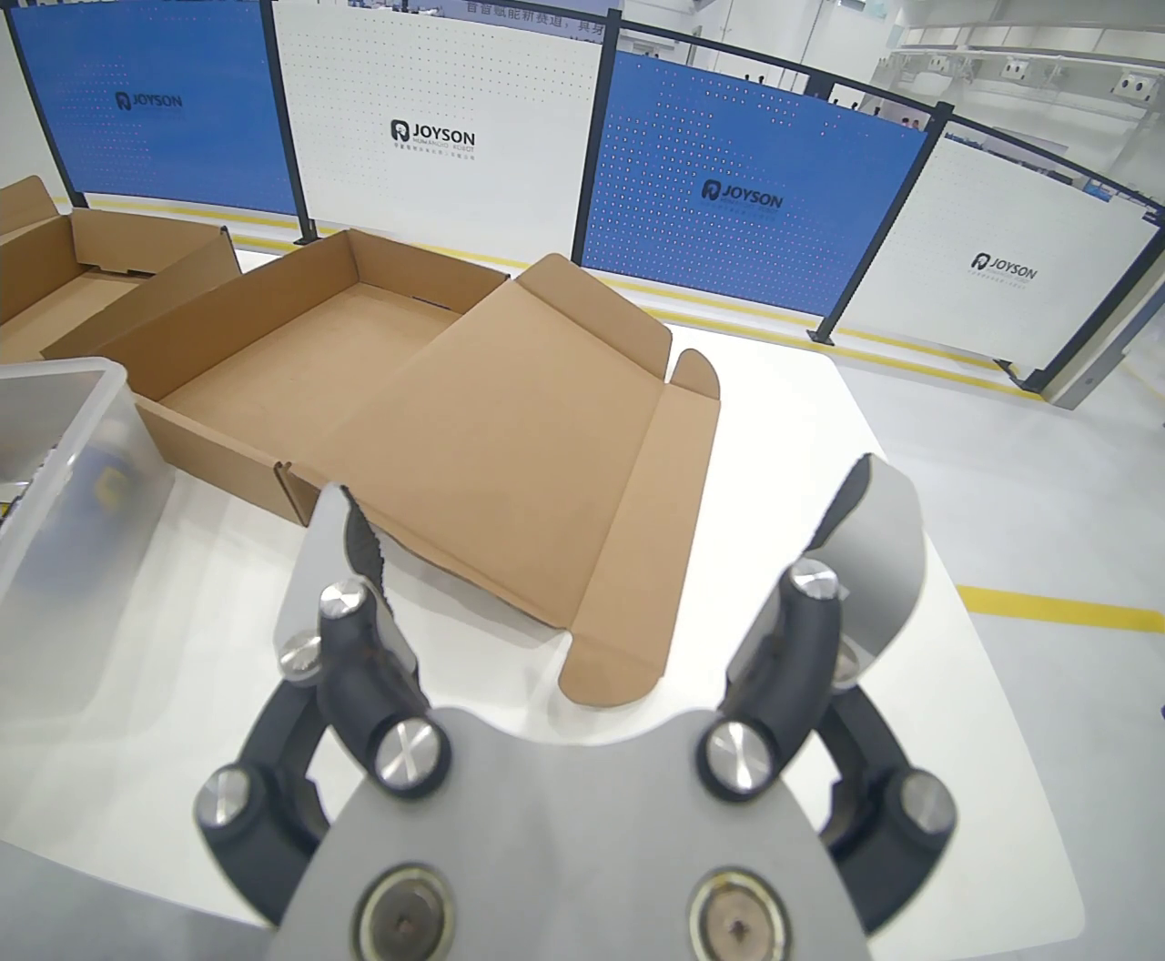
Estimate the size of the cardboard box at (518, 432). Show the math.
Real size ≈ 27.2 cm
Edges: (418, 353), (686, 566)
Size in the image = √((686 - 418)² + (566 - 353)²) = 342 px
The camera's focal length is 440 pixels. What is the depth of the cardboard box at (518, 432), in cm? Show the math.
Depth = focal length · real size / size in the image = 440 · 27.2 / 342 = 35.0 cm
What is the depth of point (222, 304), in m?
0.389
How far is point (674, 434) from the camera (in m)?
0.431
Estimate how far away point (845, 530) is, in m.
0.084
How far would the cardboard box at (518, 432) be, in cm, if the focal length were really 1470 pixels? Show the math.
Depth = focal length · real size / size in the image = 1470 · 27.2 / 342 = 116.9 cm
